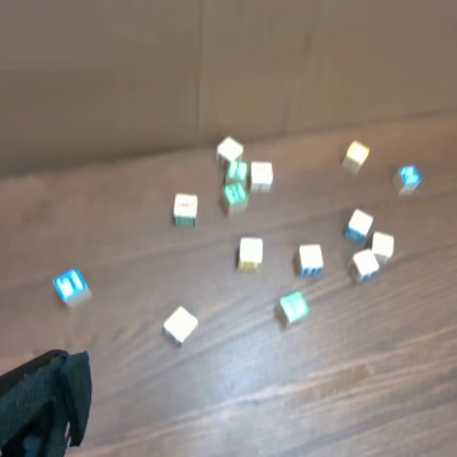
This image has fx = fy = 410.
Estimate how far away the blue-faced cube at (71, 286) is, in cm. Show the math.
Real size ≈ 4.1 cm
Edges: (65, 273), (79, 303)
Size in pixels = √((79 - 65)² + (303 - 273)²) = 33 px
Depth = focal length × real size / size in pixels = 410 × 4.1 / 33 = 50.9 cm
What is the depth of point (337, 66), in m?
0.599
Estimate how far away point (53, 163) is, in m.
0.604
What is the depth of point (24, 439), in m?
0.081
